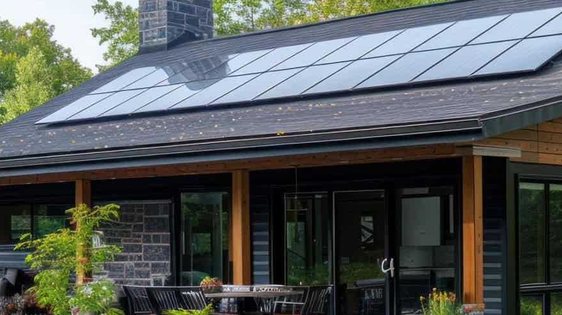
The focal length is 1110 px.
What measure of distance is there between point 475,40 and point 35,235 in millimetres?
7306

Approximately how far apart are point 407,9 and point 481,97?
6463 mm

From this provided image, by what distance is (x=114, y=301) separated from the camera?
1459 cm

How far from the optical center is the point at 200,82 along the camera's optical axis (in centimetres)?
1731

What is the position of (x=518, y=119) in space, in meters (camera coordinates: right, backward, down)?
(2.21, -10.30, -0.35)

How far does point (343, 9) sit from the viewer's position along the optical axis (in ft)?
112

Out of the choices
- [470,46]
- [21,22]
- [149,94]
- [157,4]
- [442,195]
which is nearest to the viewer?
[442,195]

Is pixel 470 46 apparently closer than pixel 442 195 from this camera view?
No

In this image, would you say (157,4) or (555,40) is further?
(157,4)

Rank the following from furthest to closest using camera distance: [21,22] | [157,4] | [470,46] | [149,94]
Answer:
1. [21,22]
2. [157,4]
3. [149,94]
4. [470,46]

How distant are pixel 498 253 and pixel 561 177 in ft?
3.86

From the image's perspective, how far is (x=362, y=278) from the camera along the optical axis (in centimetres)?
1291

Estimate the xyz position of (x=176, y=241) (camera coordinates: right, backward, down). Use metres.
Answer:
(-1.41, -15.20, 1.14)

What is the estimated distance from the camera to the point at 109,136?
582 inches

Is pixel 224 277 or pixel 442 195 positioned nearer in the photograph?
pixel 442 195

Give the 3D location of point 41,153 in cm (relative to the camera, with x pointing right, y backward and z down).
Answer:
(-303, -1431, -4)

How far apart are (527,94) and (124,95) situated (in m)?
8.30

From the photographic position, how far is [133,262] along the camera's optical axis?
1580 centimetres

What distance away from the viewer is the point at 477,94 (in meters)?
12.1

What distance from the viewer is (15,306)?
14.7 meters

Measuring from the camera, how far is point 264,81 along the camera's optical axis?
16.0 metres

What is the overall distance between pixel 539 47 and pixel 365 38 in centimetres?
361

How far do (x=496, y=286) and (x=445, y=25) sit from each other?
574 cm
